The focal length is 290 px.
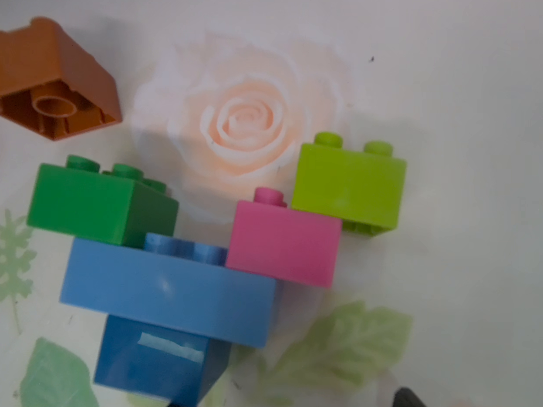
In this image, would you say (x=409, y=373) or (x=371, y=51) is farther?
(x=371, y=51)

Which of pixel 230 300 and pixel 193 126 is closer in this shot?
pixel 230 300

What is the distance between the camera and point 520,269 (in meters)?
0.106

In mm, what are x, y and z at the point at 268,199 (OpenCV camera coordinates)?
(0, -1, 94)

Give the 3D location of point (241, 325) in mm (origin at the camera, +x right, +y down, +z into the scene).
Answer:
(-8, 33, 84)

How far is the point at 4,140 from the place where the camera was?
0.468ft

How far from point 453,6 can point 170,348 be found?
16.4 cm

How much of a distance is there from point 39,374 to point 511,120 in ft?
0.715

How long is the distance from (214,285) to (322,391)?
0.063 m

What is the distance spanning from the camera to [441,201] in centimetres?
11.4

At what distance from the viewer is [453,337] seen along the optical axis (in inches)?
4.13

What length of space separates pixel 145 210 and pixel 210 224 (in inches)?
1.10

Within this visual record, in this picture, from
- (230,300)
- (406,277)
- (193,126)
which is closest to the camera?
(230,300)

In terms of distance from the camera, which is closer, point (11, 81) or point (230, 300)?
point (230, 300)

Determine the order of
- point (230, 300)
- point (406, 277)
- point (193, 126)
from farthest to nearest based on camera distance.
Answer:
point (193, 126)
point (406, 277)
point (230, 300)

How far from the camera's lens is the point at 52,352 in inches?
4.90

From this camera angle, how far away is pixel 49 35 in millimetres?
114

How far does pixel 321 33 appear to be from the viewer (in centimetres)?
13.1

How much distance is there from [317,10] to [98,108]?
102 millimetres

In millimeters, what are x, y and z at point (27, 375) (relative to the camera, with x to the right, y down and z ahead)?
(-101, 67, 124)

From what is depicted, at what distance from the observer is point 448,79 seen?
0.121 meters

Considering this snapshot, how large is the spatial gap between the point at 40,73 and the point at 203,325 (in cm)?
9.9

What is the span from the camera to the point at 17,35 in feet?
0.378
